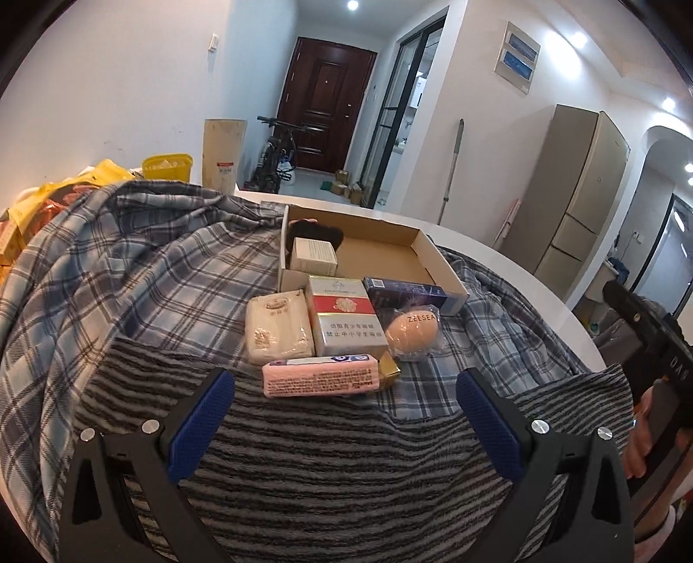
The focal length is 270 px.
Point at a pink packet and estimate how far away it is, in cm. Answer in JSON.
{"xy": [319, 376], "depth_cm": 15.0}
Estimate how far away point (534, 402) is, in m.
0.203
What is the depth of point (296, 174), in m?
3.544
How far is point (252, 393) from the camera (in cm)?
15.4
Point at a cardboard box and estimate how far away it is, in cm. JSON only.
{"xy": [442, 277], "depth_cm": 38.5}
